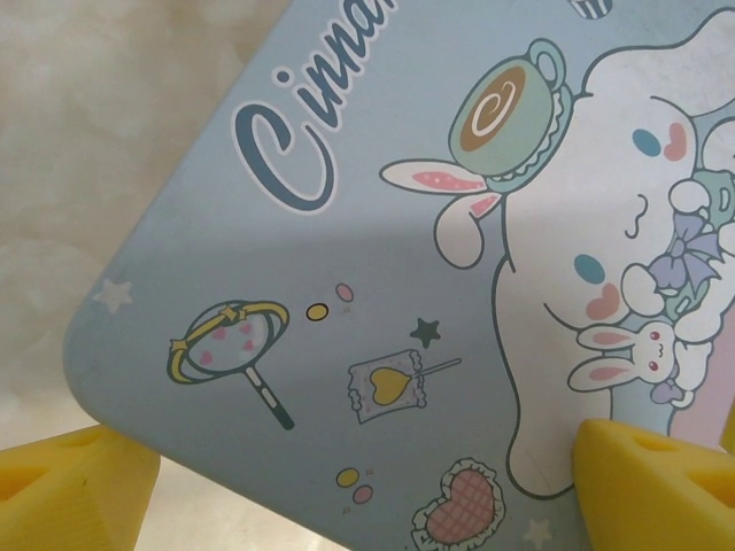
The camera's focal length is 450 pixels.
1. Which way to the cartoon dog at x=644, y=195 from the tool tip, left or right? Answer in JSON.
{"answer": "right"}
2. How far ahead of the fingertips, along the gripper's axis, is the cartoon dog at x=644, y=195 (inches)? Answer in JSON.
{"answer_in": 1.0}
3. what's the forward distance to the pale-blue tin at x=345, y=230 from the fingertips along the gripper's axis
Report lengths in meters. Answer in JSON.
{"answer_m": 0.009}
